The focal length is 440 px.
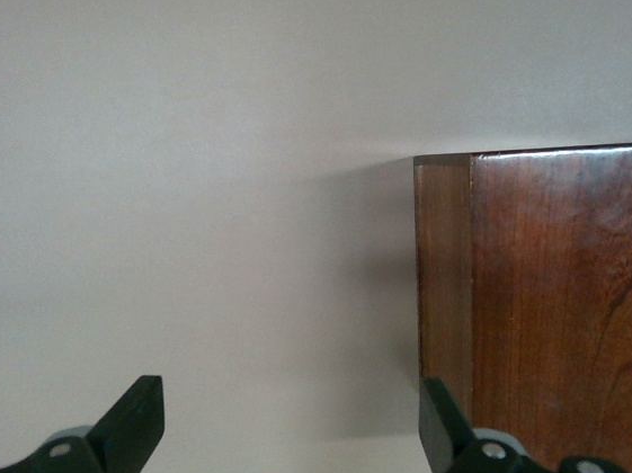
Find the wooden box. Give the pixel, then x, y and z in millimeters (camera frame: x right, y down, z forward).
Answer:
[552,299], at (216, 57, 395)

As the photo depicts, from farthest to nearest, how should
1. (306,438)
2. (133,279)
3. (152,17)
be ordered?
(306,438)
(133,279)
(152,17)

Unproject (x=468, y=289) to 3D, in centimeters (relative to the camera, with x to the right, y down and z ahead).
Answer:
(14.0, 4.9, 40.1)

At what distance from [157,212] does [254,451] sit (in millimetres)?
380

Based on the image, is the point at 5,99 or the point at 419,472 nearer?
the point at 5,99

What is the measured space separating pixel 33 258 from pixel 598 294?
0.68 metres

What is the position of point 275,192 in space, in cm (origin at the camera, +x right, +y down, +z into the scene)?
(-5.5, -6.0, 59.0)

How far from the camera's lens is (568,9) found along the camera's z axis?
0.56 meters

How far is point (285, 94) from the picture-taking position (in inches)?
22.43

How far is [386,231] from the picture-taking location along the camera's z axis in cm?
60.0

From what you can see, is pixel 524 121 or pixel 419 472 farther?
pixel 419 472

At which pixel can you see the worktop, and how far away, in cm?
(180,186), 58.9 cm

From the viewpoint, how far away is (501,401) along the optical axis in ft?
1.35

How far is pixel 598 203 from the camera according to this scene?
0.38 m

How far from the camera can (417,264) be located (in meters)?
0.60

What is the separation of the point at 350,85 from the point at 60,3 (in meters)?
0.38

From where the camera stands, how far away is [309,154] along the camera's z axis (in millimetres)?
583

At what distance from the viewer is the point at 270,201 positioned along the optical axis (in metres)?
0.59

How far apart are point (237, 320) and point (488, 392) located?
0.35 metres
